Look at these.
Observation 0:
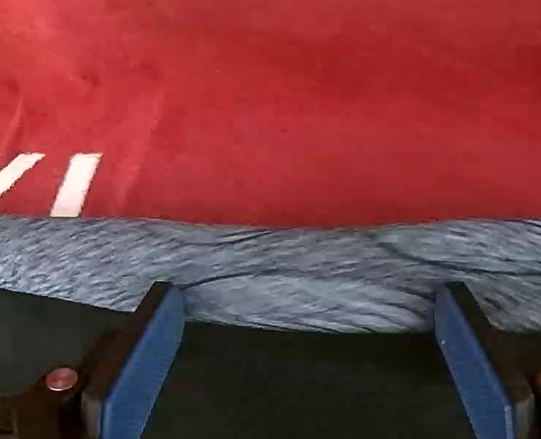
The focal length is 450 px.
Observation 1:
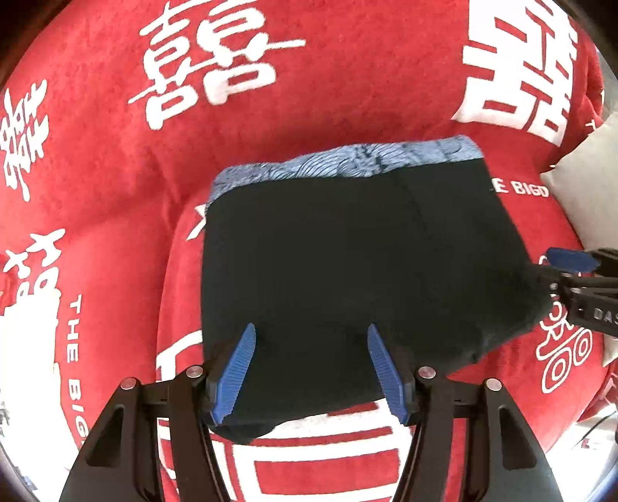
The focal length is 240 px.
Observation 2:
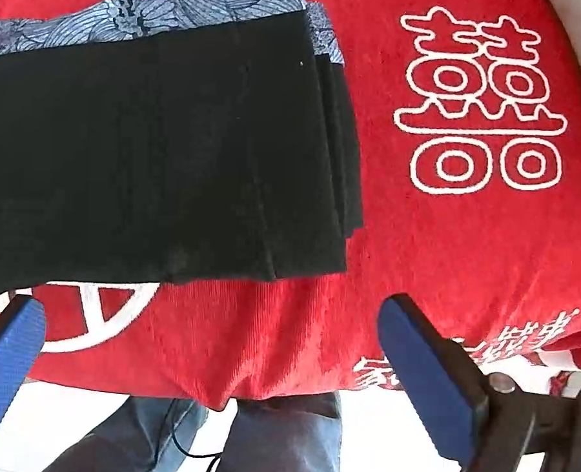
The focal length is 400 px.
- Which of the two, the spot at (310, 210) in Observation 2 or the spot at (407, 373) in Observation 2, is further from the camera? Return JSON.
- {"answer": "spot at (310, 210) in Observation 2"}
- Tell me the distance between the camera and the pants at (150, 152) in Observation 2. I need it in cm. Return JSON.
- {"answer_cm": 21.2}
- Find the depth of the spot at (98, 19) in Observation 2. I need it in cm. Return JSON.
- {"answer_cm": 21.2}
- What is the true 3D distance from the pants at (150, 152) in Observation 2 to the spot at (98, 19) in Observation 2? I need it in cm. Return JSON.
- {"answer_cm": 10.5}
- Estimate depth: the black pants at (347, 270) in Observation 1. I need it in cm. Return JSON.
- {"answer_cm": 14.2}
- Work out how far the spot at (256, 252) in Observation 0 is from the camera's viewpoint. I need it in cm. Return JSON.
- {"answer_cm": 13.4}
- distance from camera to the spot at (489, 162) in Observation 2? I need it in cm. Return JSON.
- {"answer_cm": 30.0}
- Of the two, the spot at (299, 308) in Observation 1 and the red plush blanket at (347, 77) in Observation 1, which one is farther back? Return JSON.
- {"answer": "red plush blanket at (347, 77) in Observation 1"}
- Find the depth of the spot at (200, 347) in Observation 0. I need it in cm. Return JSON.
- {"answer_cm": 13.5}
